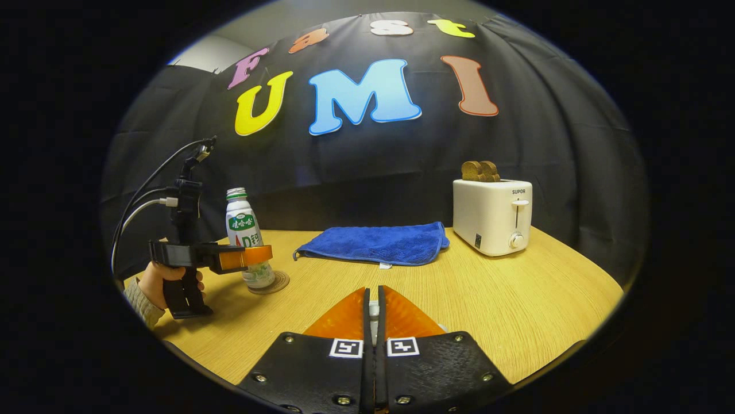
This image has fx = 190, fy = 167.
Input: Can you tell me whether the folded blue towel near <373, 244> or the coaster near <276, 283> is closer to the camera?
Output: The coaster is nearer.
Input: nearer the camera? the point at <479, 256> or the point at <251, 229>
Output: The point at <251, 229>, by the look of it.
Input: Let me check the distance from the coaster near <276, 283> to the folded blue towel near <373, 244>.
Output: I get 8.8 inches.
